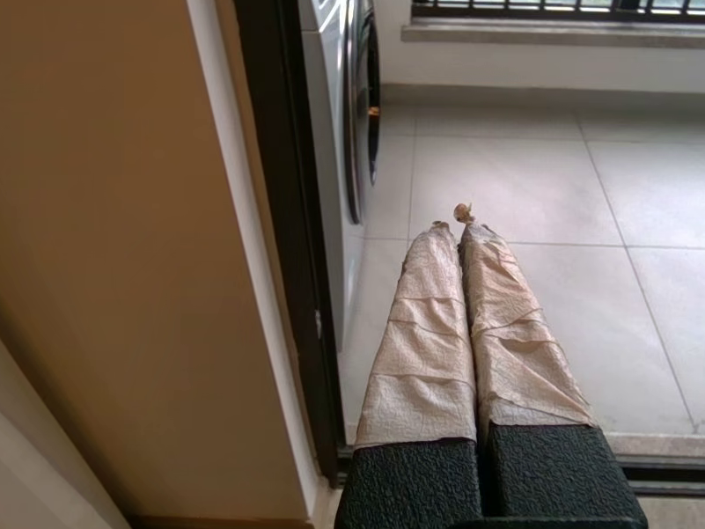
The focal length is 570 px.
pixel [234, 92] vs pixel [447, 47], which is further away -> pixel [447, 47]
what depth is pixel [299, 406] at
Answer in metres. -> 0.771 m
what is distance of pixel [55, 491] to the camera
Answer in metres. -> 0.637 m
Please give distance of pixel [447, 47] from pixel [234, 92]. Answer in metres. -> 1.594 m
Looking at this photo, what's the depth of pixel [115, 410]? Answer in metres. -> 0.671 m
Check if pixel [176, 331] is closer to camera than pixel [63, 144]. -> no
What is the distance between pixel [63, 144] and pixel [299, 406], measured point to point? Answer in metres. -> 0.449 m
